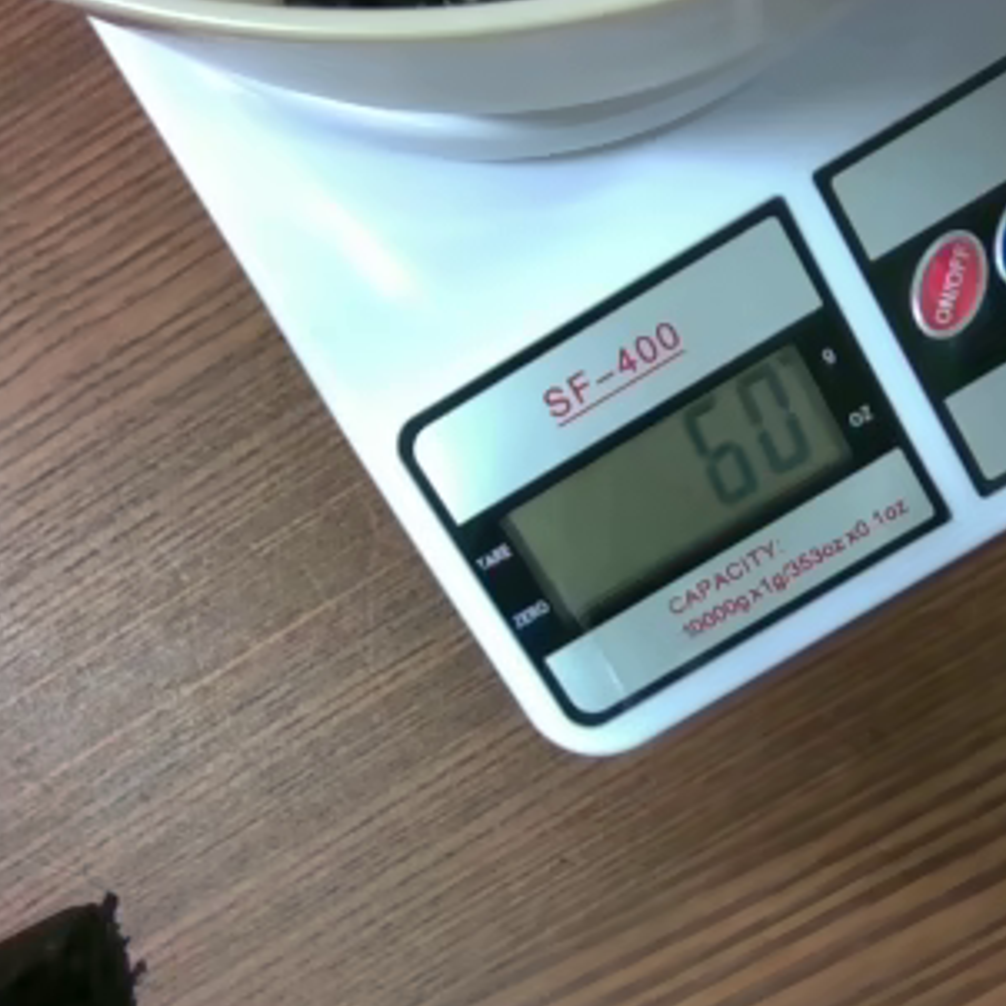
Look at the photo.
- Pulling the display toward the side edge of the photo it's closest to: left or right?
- right
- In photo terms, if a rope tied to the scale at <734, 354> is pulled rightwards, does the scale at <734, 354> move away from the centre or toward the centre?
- away from the centre
